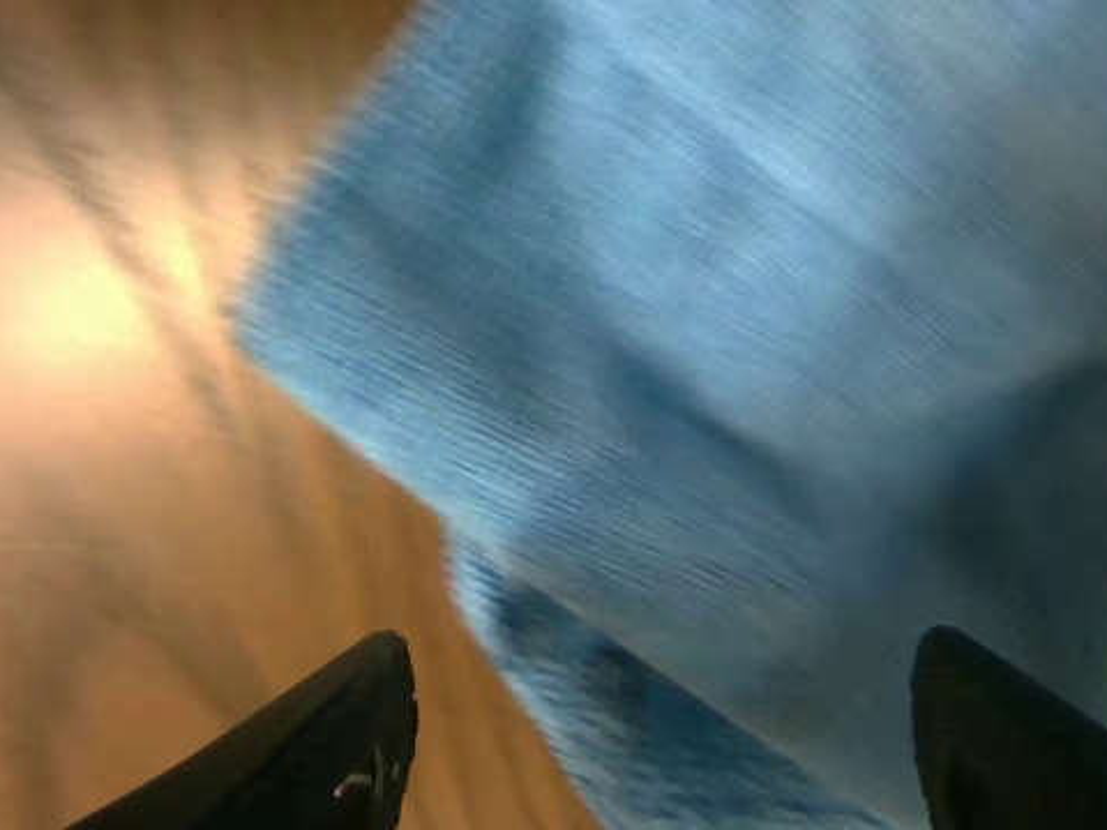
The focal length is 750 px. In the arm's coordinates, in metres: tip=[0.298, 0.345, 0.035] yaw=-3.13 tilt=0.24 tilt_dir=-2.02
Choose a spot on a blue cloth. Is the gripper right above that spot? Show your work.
Blue cloth: at (748, 291)
Where the gripper would land: (634, 584)
Error right in the image ≈ 0.020 m
Error up in the image ≈ 0.048 m
Image right, in the arm's axes = (cos(yaw), sin(yaw)) = (cos(-3.13), sin(-3.13)) = (-1.000, -0.012)
Image up, in the arm's axes = (-sin(yaw), cos(yaw)) = (0.012, -1.000)
Move = error right × image right + error up × image up = 0.020 × (-1.000, -0.012) + 0.048 × (0.012, -1.000) = (-0.019, -0.048) m
New position = tip + move = (0.298, 0.345) + (-0.019, -0.048) = (0.279, 0.297) m
Length of the move = √((-0.019)² + (-0.048)²) = 0.052 m
Lined up (within 0.02 m)? 0.052 ≥ 0.02, so no
